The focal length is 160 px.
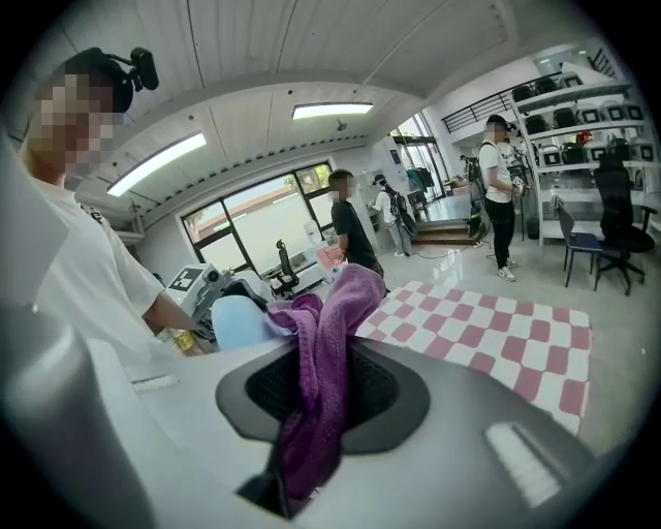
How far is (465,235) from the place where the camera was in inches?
85.21

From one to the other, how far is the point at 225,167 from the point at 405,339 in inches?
138.65

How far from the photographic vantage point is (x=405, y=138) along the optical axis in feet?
13.066

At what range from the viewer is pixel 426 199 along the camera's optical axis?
4134mm

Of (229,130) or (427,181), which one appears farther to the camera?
(427,181)

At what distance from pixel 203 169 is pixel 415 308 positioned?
3.367 m

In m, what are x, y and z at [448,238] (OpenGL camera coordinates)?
(2.192, 0.386, -2.387)

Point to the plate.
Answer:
[239, 322]

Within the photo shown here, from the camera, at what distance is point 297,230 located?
3.481 m

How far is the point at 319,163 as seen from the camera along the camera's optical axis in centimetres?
351.4

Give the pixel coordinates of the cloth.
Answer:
(318, 384)

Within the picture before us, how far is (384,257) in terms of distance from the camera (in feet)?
10.370

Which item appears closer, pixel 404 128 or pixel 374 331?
pixel 374 331

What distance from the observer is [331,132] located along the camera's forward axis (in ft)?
9.235

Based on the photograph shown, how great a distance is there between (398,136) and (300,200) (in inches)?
150.89

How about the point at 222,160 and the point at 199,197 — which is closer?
the point at 222,160

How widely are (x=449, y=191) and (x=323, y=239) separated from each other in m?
5.063

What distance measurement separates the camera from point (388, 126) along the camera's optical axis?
279.1 cm

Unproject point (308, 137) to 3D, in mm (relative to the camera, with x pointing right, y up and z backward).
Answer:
(-376, 2474, -2702)
